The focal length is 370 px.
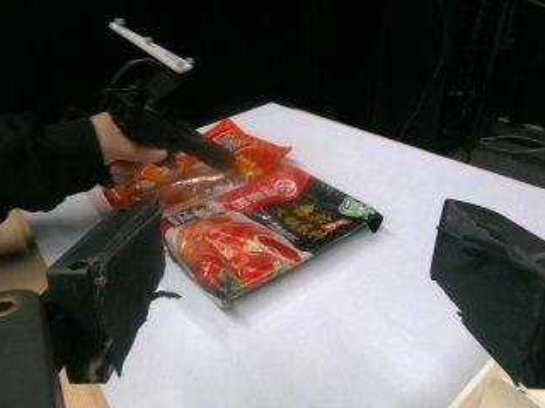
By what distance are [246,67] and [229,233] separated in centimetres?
127.2

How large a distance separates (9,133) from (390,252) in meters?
0.383

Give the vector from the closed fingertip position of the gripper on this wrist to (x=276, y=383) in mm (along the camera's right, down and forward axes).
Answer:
(-2, 124, 156)

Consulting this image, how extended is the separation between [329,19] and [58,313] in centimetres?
169.2

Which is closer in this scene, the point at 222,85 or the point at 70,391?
the point at 70,391

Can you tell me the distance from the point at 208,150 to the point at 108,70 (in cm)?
92.4

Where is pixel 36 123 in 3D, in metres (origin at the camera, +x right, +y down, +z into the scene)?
(-0.233, -0.080, 0.356)

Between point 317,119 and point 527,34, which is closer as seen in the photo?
point 317,119

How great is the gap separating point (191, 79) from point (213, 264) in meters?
1.148

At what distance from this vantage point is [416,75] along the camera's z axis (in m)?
1.516

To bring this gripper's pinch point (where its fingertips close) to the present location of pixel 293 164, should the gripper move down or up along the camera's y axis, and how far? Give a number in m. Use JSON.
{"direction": "up", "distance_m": 0.065}

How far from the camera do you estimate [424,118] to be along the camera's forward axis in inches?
64.20

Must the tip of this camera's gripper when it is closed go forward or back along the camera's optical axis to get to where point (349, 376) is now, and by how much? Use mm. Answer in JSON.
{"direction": "forward", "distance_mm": 157}

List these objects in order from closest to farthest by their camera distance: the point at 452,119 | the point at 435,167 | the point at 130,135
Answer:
the point at 130,135
the point at 435,167
the point at 452,119

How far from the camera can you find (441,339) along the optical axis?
0.951 ft

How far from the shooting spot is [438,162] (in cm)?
52.1

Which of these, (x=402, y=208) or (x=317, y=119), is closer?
(x=402, y=208)

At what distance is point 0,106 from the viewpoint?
97.2 centimetres

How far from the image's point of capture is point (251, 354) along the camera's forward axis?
0.951 ft

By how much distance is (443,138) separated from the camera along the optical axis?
5.764 feet

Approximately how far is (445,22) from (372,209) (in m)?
1.312

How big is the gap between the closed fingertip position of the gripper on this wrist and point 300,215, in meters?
0.304

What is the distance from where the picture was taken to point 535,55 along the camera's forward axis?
6.103 ft

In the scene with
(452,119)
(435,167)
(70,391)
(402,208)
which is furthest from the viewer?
(452,119)

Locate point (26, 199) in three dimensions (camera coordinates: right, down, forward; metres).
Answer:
(-0.239, -0.004, 0.351)

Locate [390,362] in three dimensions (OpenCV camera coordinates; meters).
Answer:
(0.088, 0.118, 0.276)

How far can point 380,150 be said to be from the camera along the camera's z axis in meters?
0.566
